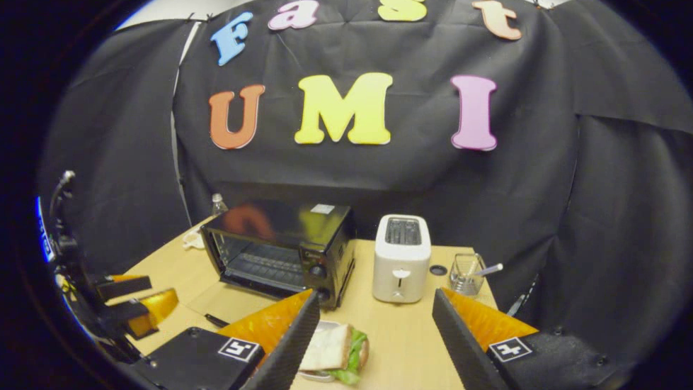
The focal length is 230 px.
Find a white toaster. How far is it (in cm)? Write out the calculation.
Pixel: (403, 234)
Edges: (374, 256), (428, 260)
Span in pixels = √((428 - 374)² + (260 - 256)²) = 54 px
Real span ≈ 10.6 cm
Depth = focal length · real span / span in pixels = 230 · 10.6 / 54 = 45.1 cm
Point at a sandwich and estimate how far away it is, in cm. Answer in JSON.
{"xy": [336, 354], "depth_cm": 25.0}
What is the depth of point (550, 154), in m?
0.61
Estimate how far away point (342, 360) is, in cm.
23.6
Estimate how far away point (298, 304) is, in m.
0.12
